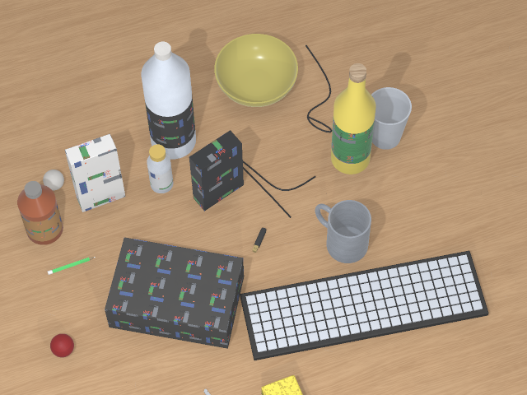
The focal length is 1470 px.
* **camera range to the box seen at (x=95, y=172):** 2.68 metres
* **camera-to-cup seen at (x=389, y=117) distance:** 2.85 metres
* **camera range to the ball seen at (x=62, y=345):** 2.61 metres
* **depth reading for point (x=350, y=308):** 2.67 metres
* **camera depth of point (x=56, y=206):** 2.69 metres
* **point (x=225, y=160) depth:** 2.68 metres
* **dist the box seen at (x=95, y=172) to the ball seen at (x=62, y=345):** 0.32 metres
